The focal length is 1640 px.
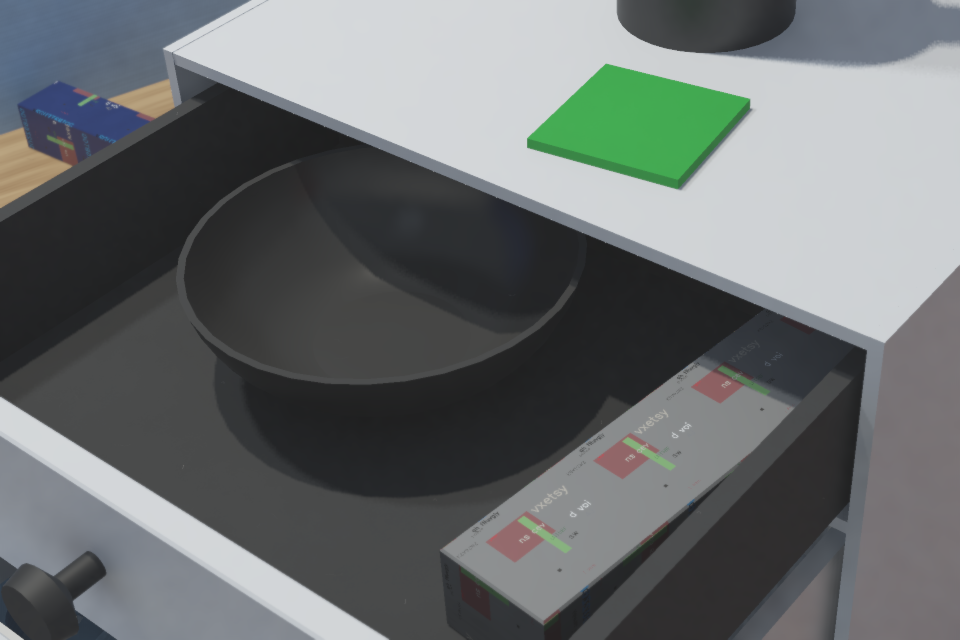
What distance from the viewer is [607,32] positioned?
2.266 feet

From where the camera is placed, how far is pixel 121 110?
125.9 centimetres

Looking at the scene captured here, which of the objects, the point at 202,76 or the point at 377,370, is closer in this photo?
the point at 377,370

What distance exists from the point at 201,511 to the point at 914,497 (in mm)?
262

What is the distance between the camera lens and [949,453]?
0.622 m

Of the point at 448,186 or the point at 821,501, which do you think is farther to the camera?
the point at 448,186

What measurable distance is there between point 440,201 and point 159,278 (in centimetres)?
12.7

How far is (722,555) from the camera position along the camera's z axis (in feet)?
1.660

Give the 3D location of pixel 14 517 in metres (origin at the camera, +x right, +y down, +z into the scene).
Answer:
(-0.157, 0.067, 0.553)

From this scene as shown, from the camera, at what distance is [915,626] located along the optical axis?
67.5 cm

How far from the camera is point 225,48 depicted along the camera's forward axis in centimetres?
69.9

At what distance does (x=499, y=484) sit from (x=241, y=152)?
0.225 metres

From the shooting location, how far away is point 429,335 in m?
0.660

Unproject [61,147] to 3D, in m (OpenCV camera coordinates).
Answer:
(-0.325, -0.134, 1.271)

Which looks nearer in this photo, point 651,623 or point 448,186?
point 651,623

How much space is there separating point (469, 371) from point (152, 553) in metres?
0.139

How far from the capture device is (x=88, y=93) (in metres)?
1.283

